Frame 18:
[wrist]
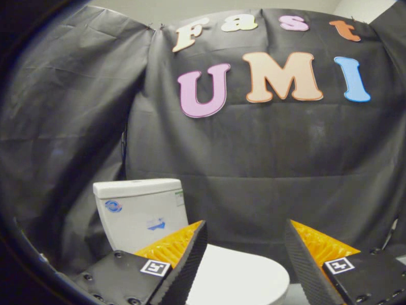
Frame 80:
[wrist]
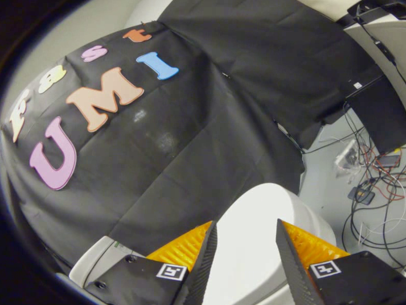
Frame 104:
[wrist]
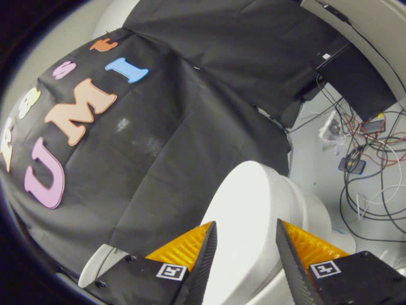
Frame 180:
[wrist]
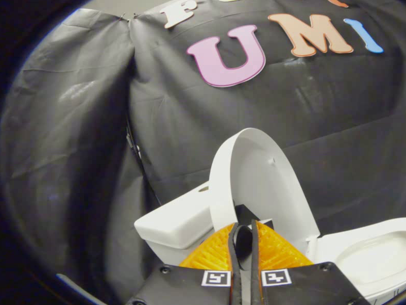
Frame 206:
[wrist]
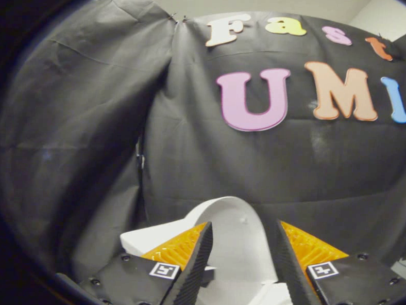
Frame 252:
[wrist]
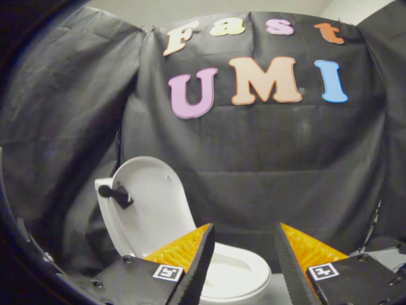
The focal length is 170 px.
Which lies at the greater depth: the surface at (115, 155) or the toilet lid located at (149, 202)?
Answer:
The surface at (115, 155) is the more distant one.
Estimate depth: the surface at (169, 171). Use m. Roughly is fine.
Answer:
0.69 metres from the camera.
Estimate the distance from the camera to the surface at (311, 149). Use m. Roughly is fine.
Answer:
Around 0.66 metres.
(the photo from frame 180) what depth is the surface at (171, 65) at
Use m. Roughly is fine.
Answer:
0.64 metres, roughly.
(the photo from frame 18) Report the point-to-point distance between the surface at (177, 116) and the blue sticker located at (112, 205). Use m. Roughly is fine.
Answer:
Somewhere around 0.58 metres.
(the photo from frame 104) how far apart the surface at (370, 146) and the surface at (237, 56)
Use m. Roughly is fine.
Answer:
It comes to 0.90 metres.
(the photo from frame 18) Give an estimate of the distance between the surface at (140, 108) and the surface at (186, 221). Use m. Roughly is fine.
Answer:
It's about 0.74 metres.
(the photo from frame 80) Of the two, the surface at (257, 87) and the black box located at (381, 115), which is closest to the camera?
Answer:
The black box located at (381, 115) is closer to the camera.
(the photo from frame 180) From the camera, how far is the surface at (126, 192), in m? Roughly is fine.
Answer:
I'd say 0.53 metres.
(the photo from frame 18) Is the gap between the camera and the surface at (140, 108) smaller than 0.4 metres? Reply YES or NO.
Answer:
NO
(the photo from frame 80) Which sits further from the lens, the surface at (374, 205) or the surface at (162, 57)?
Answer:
The surface at (162, 57) lies farther out.
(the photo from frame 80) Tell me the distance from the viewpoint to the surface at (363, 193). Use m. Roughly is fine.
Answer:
I'd estimate 0.37 metres.
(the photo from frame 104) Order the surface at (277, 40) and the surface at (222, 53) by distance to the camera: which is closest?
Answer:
The surface at (277, 40) is closer.
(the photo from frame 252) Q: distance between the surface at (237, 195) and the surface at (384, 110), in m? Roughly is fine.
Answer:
0.99 metres
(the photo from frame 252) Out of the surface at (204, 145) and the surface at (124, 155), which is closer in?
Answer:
The surface at (204, 145).
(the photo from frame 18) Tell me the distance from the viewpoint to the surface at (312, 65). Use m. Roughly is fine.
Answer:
It's roughly 0.55 metres from the lens.
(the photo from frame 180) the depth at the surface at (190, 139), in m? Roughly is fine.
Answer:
Close to 0.63 metres.
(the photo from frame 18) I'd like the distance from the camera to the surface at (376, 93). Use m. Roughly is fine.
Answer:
Roughly 0.42 metres from the viewpoint.
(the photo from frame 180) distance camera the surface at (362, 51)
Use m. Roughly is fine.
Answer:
It's roughly 0.35 metres from the lens.
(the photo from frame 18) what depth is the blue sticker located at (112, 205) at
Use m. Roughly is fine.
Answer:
I'd estimate 0.41 metres.
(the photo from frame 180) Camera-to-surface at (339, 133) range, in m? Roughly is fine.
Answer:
It's roughly 0.47 metres from the lens.
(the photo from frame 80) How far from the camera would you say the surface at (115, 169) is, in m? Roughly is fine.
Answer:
The surface at (115, 169) sits about 0.63 metres away.
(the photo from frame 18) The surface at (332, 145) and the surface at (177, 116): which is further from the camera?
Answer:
Looks like the surface at (177, 116).
